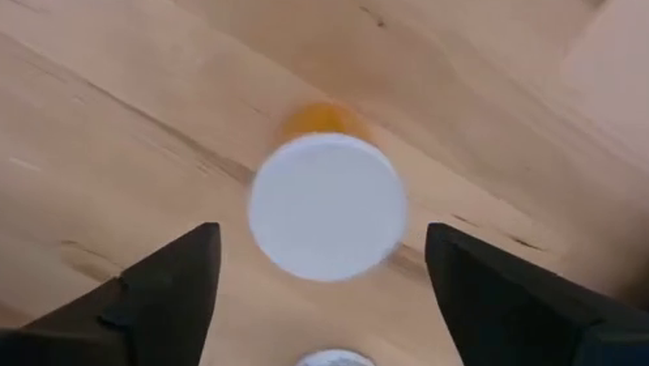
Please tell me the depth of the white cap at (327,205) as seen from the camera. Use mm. 121
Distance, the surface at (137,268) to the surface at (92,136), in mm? 128
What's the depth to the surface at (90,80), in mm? 168
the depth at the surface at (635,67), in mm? 175
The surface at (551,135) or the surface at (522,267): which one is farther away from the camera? surface at (551,135)
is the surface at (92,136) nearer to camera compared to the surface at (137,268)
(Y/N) N
